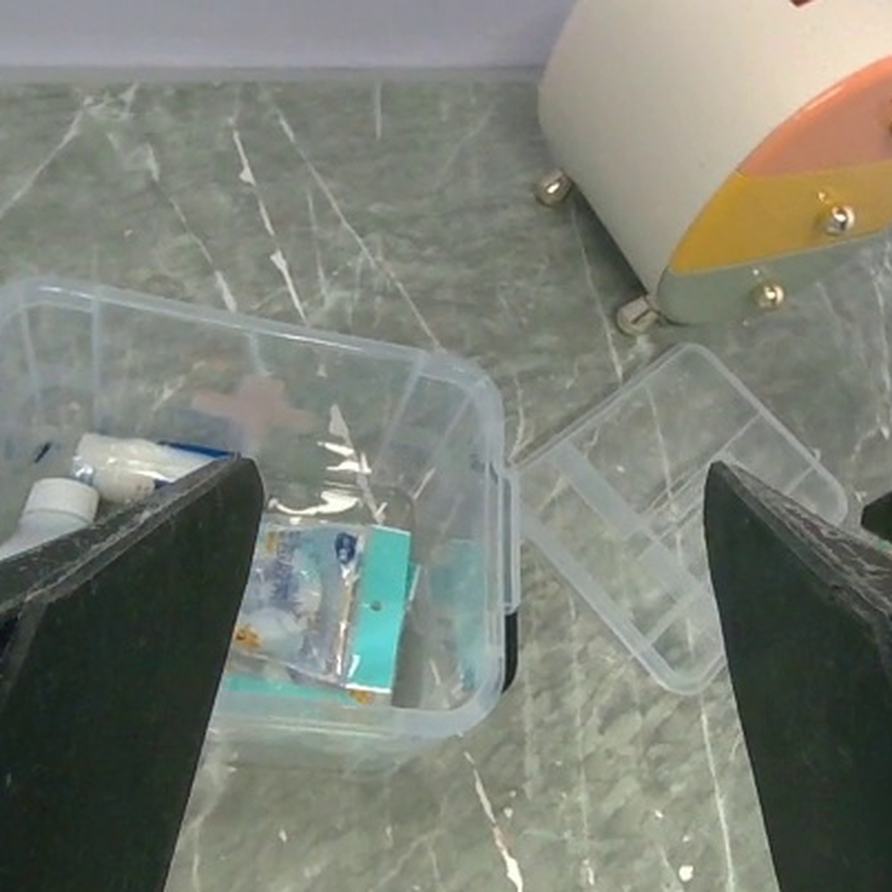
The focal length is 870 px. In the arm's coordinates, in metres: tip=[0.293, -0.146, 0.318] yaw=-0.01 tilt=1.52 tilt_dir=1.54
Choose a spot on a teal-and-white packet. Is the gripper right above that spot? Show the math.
Teal-and-white packet: at (322, 605)
Going straight down, the gripper lands at: (281, 812)
Gap right in the image ≈ 0.000 m
Gap up in the image ≈ 0.081 m
Image right, in the arm's axes = (cos(yaw), sin(yaw)) = (cos(-0.01), sin(-0.01)) = (1.000, -0.010)
Image up, in the arm's axes = (-sin(yaw), cos(yaw)) = (0.010, 1.000)
Move = gap right · image right + gap up · image up = 0.000 · (1.000, -0.010) + 0.081 · (0.010, 1.000) = (0.001, 0.081) m
Target = tip + move = (0.293, -0.146) + (0.001, 0.081) = (0.294, -0.065) m
Length of the move = √(0.001² + 0.081²) = 0.081 m
Lined up (within 0.02 m)? 0.081 ≥ 0.02, so no
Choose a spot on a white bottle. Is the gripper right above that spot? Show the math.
White bottle: at (58, 507)
Going straight down, the gripper lands at: (281, 812)
Gap right in the image ≈ -0.122 m
Gap up in the image ≈ 0.108 m
Image right, in the arm's axes = (cos(yaw), sin(yaw)) = (cos(-0.01), sin(-0.01)) = (1.000, -0.010)
Image up, in the arm's axes = (-sin(yaw), cos(yaw)) = (0.010, 1.000)
Move = gap right · image right + gap up · image up = -0.122 · (1.000, -0.010) + 0.108 · (0.010, 1.000) = (-0.121, 0.109) m
Target = tip + move = (0.293, -0.146) + (-0.121, 0.109) = (0.172, -0.037) m
Length of the move = √((-0.121)² + 0.109²) = 0.163 m
Lined up (within 0.02 m)? 0.163 ≥ 0.02, so no
